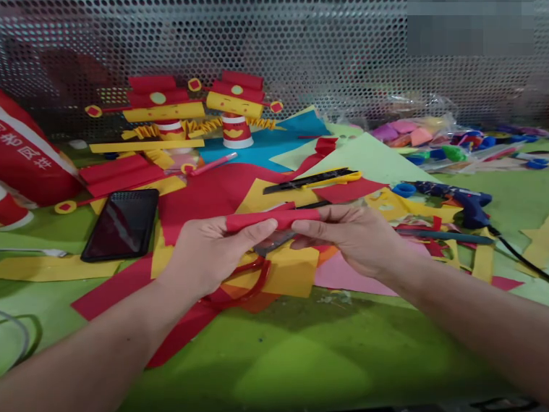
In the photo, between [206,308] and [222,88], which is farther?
[222,88]

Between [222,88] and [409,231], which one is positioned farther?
[222,88]

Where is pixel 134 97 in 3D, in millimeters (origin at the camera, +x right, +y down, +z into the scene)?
(-254, -256, 431)

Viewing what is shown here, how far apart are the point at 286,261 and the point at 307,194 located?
0.174 meters

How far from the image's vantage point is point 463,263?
0.930 ft

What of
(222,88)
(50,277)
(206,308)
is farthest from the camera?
(222,88)

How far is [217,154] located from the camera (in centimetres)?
49.5

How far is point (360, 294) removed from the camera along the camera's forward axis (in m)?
0.242

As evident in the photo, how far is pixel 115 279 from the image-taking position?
0.804 ft

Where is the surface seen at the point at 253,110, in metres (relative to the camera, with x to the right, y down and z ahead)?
(-0.041, -0.239, 0.466)

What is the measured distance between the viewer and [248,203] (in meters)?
0.375

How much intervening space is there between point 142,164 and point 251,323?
38.7cm

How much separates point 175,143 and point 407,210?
461mm

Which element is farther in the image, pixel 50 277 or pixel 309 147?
pixel 309 147

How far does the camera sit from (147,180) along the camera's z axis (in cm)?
39.8

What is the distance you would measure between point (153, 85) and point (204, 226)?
43.1 centimetres

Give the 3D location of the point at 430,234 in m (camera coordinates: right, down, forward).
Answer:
(0.210, 0.052, 0.313)

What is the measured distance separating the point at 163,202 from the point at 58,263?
0.171 m

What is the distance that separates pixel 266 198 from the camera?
1.262ft

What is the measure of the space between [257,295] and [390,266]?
13.7cm

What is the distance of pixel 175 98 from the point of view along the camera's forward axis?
0.454m

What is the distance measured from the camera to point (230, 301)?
0.734 feet

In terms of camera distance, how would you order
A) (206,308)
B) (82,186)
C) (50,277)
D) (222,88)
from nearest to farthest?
1. (206,308)
2. (50,277)
3. (82,186)
4. (222,88)
